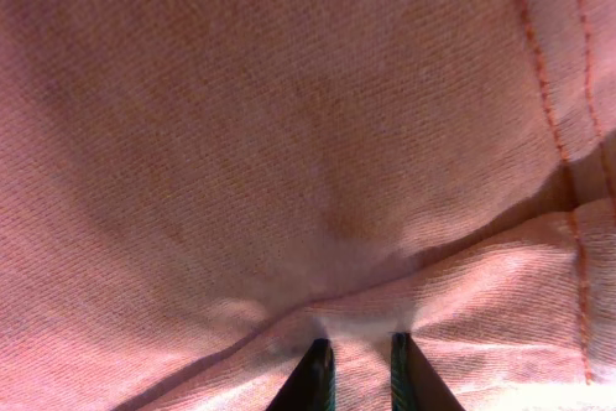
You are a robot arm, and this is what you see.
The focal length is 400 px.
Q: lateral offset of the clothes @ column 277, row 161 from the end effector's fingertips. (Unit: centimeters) Left by 1.4 cm.
